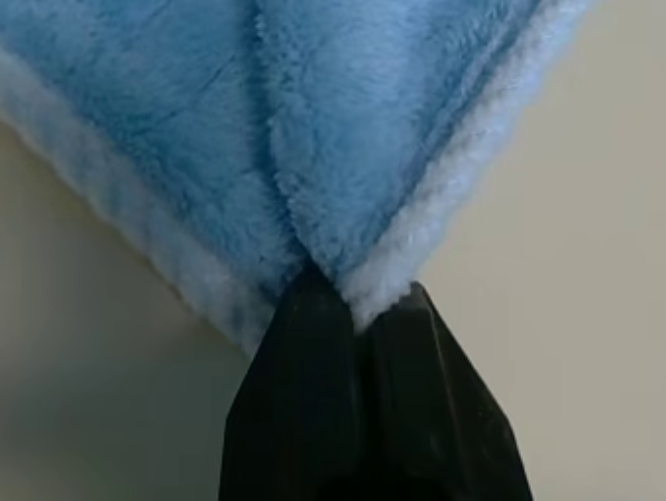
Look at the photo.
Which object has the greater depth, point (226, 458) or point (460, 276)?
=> point (460, 276)
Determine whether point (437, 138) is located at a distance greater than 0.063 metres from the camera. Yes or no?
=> yes
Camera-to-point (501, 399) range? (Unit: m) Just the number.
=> 0.127
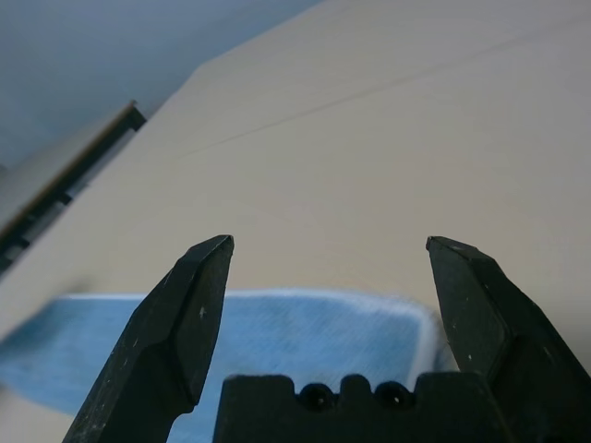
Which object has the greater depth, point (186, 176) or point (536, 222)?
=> point (186, 176)
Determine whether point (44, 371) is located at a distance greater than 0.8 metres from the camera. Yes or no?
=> no
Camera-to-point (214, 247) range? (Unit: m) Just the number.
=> 0.109
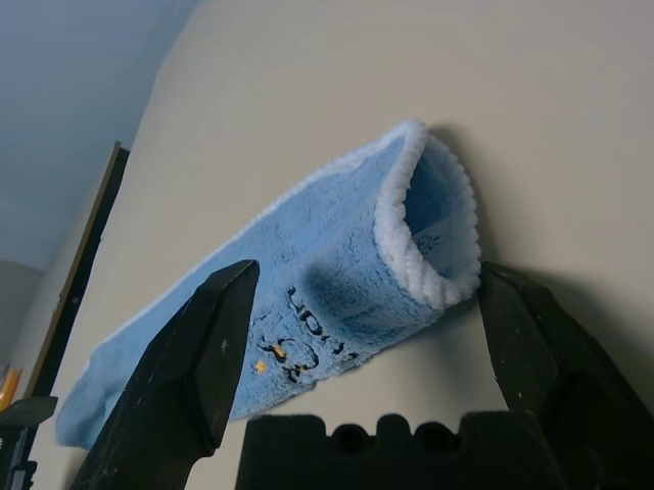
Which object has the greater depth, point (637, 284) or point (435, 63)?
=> point (435, 63)
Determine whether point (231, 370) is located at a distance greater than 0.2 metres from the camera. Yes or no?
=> no
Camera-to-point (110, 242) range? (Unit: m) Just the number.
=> 0.804
